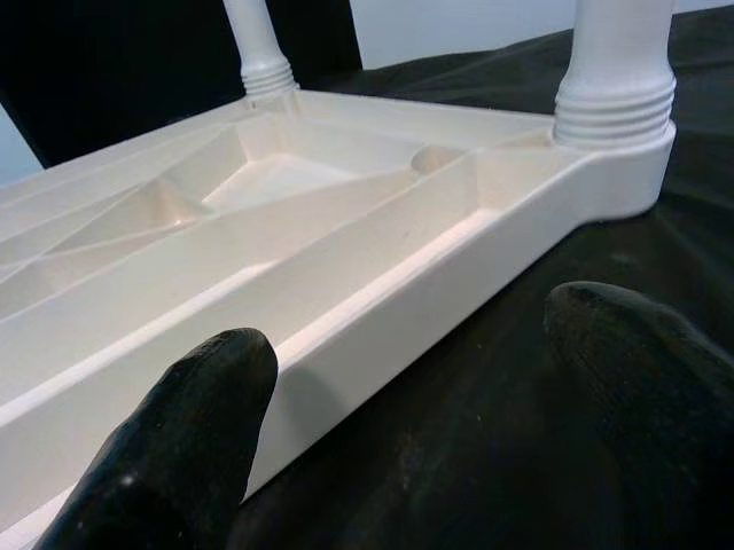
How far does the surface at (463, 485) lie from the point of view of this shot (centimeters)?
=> 12 centimeters
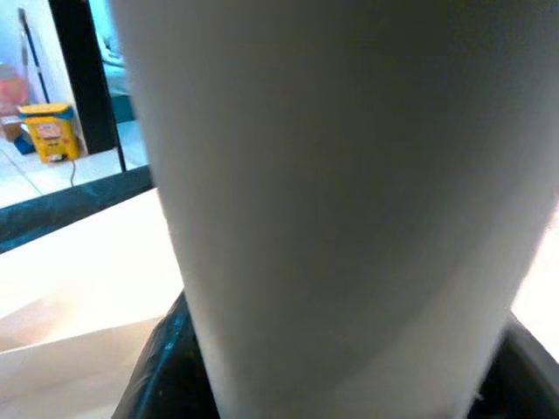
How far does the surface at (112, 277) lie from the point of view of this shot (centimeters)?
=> 25 centimeters
